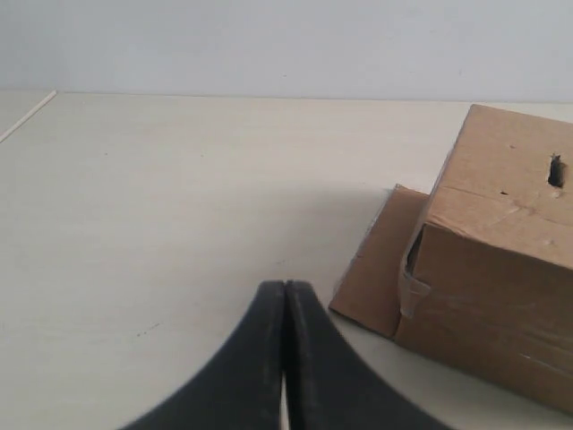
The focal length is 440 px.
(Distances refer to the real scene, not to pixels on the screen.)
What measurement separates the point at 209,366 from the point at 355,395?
0.99 inches

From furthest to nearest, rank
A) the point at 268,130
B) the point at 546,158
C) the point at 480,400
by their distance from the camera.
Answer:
the point at 268,130, the point at 546,158, the point at 480,400

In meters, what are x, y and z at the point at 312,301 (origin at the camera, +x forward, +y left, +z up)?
(0.102, -0.007, -0.024)

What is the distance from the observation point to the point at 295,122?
0.60 metres

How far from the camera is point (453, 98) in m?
0.66

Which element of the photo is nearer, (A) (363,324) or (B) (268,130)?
(A) (363,324)

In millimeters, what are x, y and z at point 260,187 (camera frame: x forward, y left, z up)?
(474, 27, 8)

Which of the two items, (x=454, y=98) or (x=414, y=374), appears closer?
(x=414, y=374)

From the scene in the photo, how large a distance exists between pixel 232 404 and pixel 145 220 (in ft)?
1.27

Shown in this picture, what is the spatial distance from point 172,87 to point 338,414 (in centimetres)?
64.5

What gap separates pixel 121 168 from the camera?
50.7 centimetres

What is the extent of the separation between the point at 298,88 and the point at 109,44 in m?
0.27

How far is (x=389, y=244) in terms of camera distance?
39.7 cm

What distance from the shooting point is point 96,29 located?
1.961 ft

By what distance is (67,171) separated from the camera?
0.50 meters

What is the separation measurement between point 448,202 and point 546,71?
1.639 feet

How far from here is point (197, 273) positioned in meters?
0.37

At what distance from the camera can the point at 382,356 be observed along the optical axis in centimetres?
30.5

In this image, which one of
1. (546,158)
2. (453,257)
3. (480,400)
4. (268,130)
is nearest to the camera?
(453,257)

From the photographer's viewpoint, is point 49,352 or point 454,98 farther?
point 454,98

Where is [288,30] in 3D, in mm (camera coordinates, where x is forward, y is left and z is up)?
(595, -5, 223)

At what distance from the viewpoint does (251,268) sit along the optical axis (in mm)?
375

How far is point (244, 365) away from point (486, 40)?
647mm
